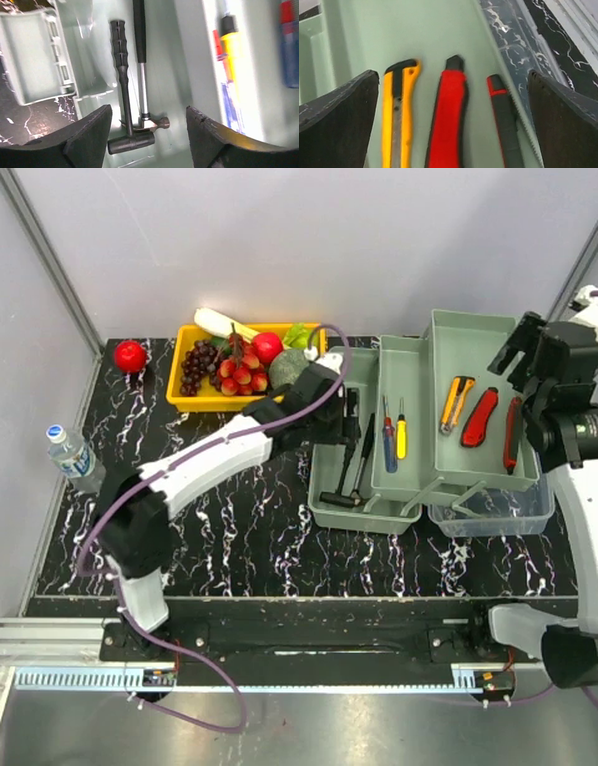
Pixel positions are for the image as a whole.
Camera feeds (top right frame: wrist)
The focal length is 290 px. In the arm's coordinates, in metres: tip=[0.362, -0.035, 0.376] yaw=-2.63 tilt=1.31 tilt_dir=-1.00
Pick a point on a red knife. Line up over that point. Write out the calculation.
Red knife: at (446, 145)
Where the gripper would land: (488, 124)
Offset right in the image ~ -0.035 m
Offset up in the image ~ -0.020 m
Image right, in the arm's axes = (cos(yaw), sin(yaw)) = (cos(-2.63), sin(-2.63)) = (-0.872, -0.490)
Image up, in the arm's axes = (-sin(yaw), cos(yaw)) = (0.490, -0.872)
Move = offset right * image right + offset up * image up = -0.035 * (-0.872, -0.490) + (-0.020) * (0.490, -0.872) = (0.021, 0.035) m
New position = tip + move = (0.362, -0.035) + (0.021, 0.035) = (0.383, 0.000) m
Length of the move = sqrt(0.021**2 + 0.035**2) = 0.041 m
Lined up already (within 0.02 m)? 0.041 >= 0.02, so no
